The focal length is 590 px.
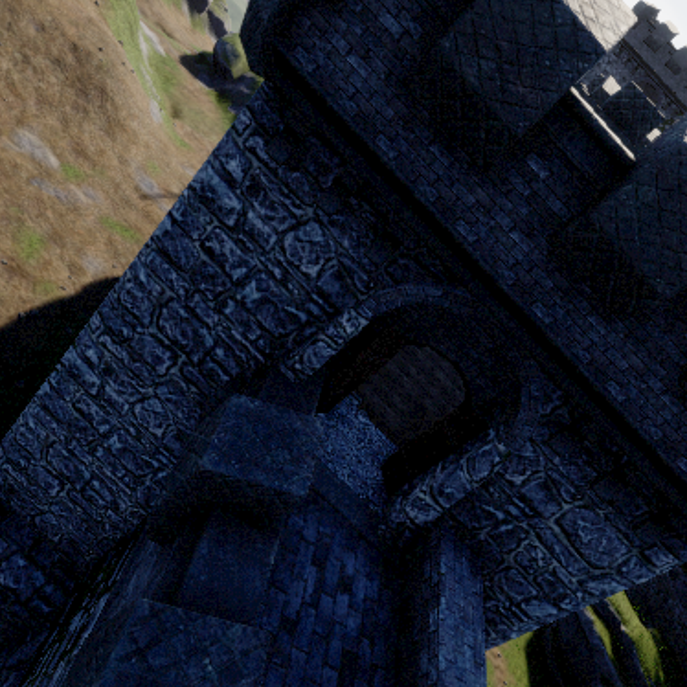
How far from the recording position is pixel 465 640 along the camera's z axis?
8.99 m

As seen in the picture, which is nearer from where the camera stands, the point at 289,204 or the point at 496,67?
the point at 496,67

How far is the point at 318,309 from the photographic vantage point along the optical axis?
9367 millimetres

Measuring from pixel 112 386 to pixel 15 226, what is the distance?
13773mm

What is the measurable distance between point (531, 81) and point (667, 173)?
1.76 m

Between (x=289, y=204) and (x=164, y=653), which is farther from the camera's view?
(x=289, y=204)

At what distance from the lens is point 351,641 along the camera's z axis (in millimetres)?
8942

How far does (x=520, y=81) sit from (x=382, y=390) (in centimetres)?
829

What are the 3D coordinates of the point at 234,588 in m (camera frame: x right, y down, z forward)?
(-1.24, 2.84, 7.06)

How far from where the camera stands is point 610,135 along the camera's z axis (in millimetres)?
6522

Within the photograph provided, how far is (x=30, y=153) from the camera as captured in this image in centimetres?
2484

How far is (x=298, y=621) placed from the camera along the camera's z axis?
338 inches

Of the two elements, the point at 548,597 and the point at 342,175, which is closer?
the point at 342,175

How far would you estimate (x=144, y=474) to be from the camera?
12.4 metres

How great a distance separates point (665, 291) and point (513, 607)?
6.76 m

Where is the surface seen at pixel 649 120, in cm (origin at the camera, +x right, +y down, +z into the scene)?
(816, -595, 1483)

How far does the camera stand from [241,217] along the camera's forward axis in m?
9.17

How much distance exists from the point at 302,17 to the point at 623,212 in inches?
178

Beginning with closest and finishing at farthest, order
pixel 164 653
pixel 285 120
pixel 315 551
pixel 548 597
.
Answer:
pixel 164 653
pixel 285 120
pixel 315 551
pixel 548 597

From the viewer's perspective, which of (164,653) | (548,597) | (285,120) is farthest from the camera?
(548,597)

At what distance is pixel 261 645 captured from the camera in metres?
5.78

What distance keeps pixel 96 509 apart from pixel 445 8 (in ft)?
39.6

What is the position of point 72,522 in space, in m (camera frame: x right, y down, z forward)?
(-6.03, 4.00, 13.94)
